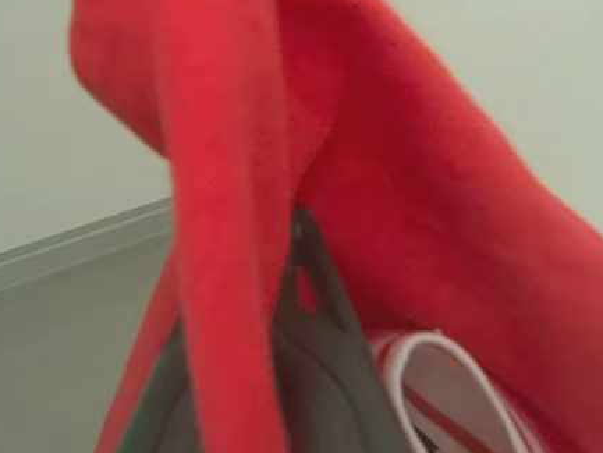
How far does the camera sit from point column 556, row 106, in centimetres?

72.1 cm.

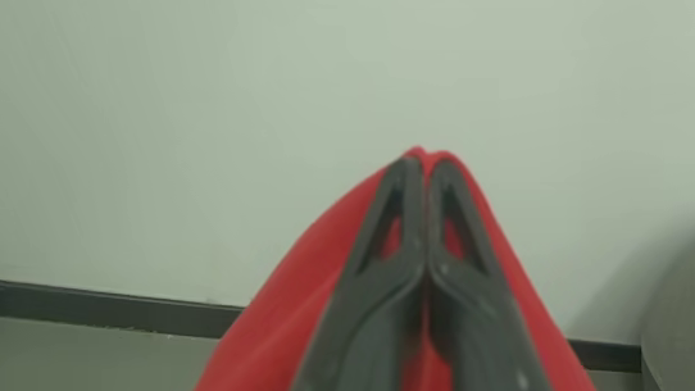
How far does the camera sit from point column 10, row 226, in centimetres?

70.5 cm.

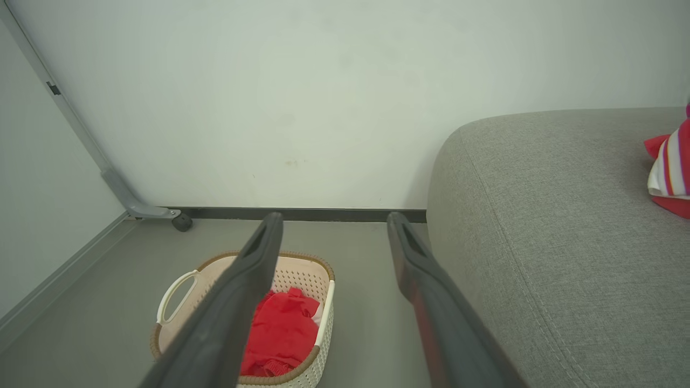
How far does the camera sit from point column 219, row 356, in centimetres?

6.1 cm.

